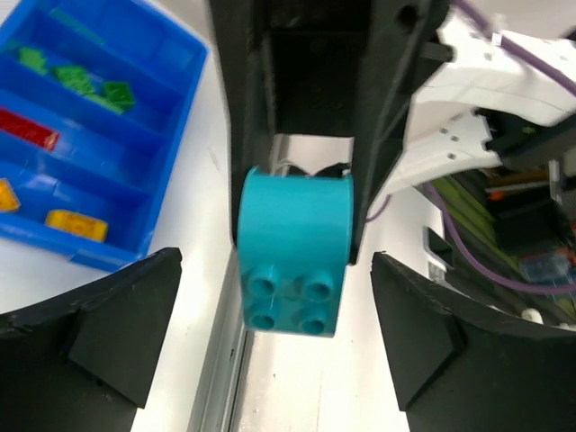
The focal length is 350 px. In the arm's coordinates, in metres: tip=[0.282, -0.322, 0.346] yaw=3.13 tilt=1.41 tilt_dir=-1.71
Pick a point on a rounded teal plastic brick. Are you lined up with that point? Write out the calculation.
Rounded teal plastic brick: pixel (295, 252)
Spot straight below the gripper: (273, 258)
Error right in the image ≈ -0.022 m (measured in the arm's xy plane; from this camera angle, the point appears right of the landing spot)
Error up in the image ≈ -0.015 m
Image right, in the arm's axes = (cos(yaw), sin(yaw)) = (cos(3.13), sin(3.13)) = (-1.000, 0.012)
Image up, in the arm's axes = (-sin(yaw), cos(yaw)) = (-0.012, -1.000)
Move = error right × image right + error up × image up = -0.022 × (-1.000, 0.012) + (-0.015) × (-0.012, -1.000) = (0.022, 0.015) m
New position = tip + move = (0.282, -0.322) + (0.022, 0.015) = (0.304, -0.307) m
Length of the move = √(0.022² + 0.015²) = 0.027 m
Lined up (within 0.02 m)? 0.027 ≥ 0.02, so no
